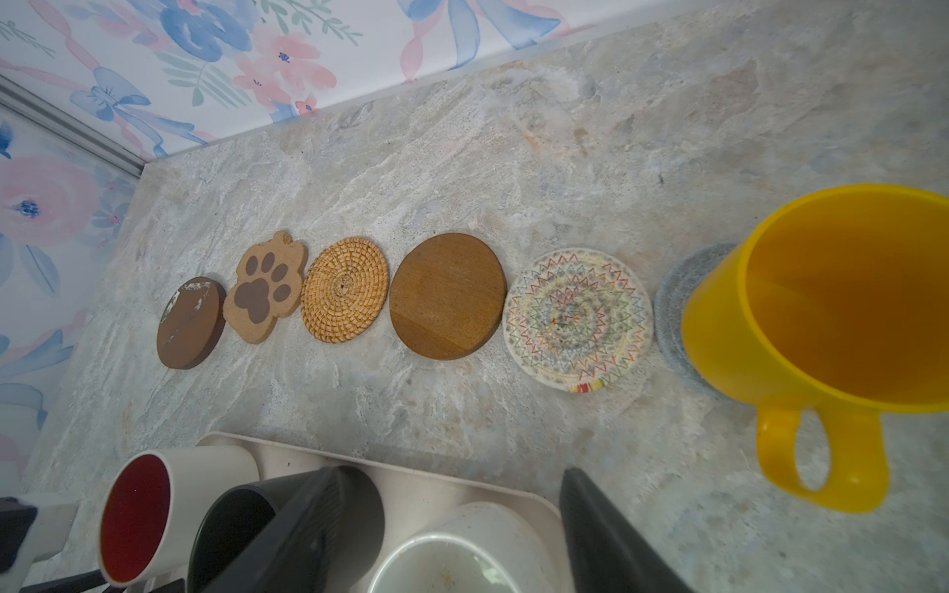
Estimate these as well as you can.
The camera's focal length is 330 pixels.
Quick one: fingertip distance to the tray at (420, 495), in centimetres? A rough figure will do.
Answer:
I estimate 19 centimetres.
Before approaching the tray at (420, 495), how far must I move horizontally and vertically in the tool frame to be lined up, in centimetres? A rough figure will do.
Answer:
It's 2 centimetres to the left and 16 centimetres down.
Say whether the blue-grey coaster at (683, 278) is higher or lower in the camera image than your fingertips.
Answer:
In the camera image, the blue-grey coaster at (683, 278) appears higher than the fingertips.
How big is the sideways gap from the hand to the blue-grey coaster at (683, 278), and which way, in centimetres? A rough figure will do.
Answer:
Something like 17 centimetres to the right.
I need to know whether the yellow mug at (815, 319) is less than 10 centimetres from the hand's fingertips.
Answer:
Nope.
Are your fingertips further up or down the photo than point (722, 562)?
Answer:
In the photo, the fingertips appear further up.
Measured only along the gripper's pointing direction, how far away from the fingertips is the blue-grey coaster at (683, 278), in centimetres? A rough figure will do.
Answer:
Roughly 15 centimetres.
